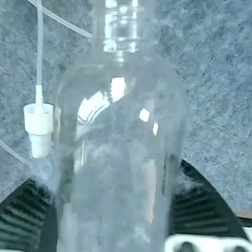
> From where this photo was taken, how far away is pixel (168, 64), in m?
0.205 m
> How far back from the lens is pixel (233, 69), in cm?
20.7 cm
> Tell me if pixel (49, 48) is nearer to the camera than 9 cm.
nope
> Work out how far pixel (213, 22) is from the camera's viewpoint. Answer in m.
0.196 m
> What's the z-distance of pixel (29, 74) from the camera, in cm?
21.1 cm
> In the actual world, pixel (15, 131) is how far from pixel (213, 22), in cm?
16.5 cm
